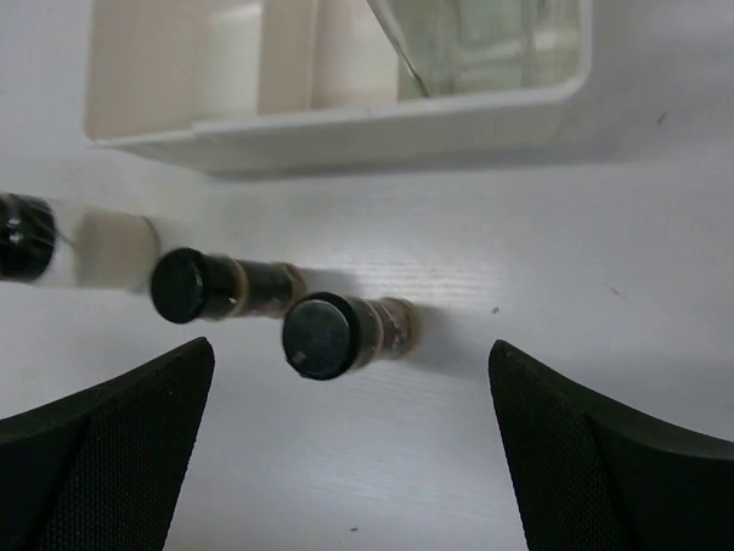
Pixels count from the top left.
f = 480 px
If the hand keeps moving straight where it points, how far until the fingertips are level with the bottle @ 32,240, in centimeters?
Still 13.5 centimeters.
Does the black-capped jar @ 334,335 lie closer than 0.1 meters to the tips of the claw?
yes
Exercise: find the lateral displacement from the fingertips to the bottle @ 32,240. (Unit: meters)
0.210 meters to the left, more or less.
